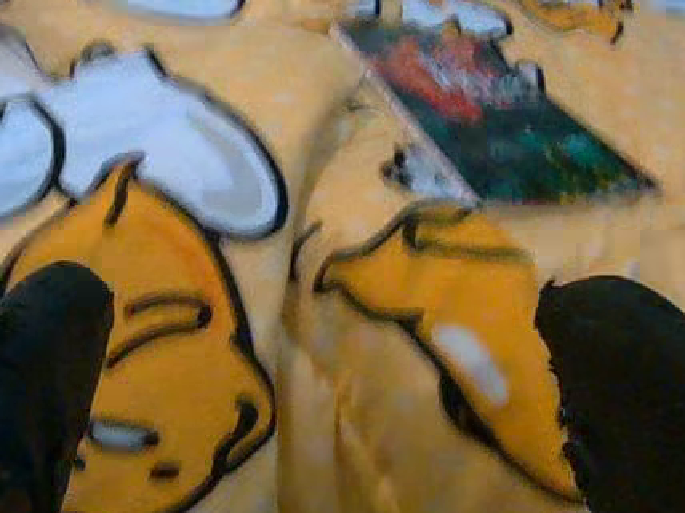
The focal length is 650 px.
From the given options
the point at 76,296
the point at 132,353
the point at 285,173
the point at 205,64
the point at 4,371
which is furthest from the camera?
the point at 205,64

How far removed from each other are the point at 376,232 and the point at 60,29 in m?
0.265

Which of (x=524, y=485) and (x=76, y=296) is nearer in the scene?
(x=76, y=296)

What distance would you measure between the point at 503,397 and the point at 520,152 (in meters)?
0.188

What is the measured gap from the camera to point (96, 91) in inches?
12.23

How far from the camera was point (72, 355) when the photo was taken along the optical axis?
0.083m

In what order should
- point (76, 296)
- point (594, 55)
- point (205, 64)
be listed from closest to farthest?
point (76, 296), point (205, 64), point (594, 55)

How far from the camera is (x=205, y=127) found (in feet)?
0.945

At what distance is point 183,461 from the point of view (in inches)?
9.12

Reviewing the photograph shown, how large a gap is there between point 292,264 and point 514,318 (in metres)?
0.088

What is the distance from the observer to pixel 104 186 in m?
0.262

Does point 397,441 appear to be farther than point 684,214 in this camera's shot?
No

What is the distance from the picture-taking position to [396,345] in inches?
9.82

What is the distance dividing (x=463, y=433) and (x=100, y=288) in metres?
0.175

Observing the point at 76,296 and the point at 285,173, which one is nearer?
the point at 76,296

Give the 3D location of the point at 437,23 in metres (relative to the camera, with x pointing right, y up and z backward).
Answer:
(0.078, 0.193, -0.542)

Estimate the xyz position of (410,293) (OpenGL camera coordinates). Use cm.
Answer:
(2.6, -1.4, -25.5)

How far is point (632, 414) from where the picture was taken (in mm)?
83

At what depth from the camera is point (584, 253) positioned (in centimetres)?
31.4

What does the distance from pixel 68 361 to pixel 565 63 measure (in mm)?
492

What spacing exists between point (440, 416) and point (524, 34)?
0.395 meters

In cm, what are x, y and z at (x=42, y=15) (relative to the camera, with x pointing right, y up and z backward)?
(-19.6, 15.8, -40.5)

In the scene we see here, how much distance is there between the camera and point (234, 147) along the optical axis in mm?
278
